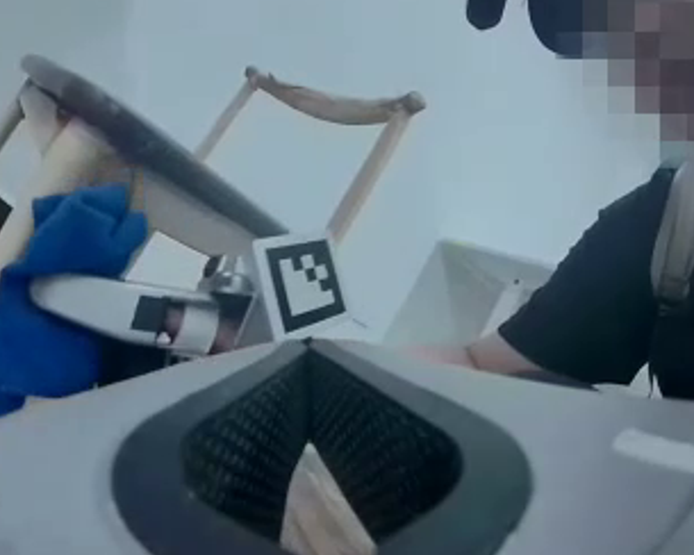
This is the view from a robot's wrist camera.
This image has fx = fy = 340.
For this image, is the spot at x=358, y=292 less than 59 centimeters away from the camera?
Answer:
no
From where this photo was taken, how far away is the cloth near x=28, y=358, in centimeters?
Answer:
15.2 centimeters
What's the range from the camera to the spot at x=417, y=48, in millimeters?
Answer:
1063 millimeters
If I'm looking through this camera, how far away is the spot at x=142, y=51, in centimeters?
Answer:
65.6 centimeters
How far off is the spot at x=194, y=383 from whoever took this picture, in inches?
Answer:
3.4 inches
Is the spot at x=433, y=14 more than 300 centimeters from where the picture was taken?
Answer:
no
